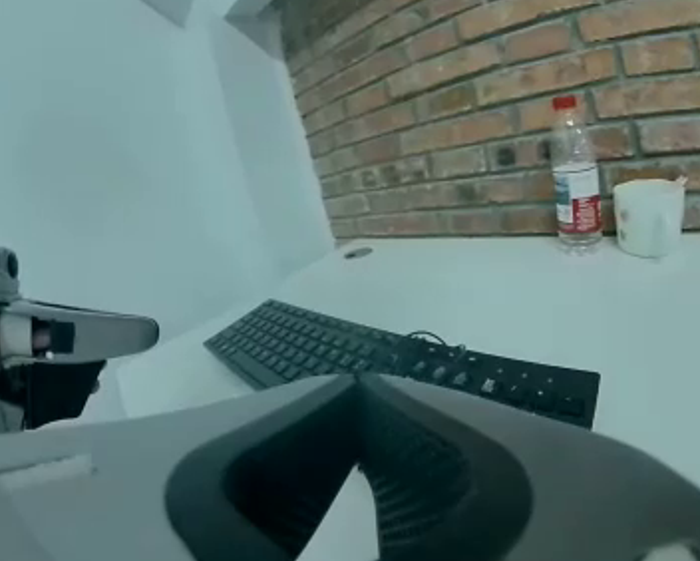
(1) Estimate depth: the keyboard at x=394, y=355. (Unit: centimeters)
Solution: 28 cm
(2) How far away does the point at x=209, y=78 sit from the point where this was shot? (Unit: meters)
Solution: 0.60 m
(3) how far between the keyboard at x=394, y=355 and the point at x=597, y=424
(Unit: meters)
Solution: 0.17 m
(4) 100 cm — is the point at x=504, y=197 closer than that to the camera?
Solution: yep
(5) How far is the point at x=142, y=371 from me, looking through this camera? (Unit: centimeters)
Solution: 42 cm
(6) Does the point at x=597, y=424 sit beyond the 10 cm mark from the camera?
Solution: yep
